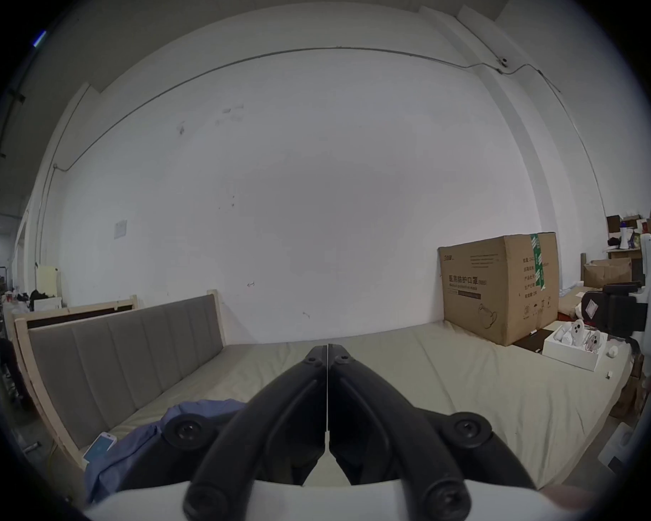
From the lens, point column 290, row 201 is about 4.1 feet away.
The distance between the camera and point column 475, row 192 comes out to 4.1 feet.
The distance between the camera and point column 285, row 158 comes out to 4.2 feet.
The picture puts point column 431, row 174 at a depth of 4.2 feet.
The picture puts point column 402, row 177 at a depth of 4.2 feet.
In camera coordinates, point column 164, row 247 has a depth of 4.1 feet.
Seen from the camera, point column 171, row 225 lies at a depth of 4.1 feet.
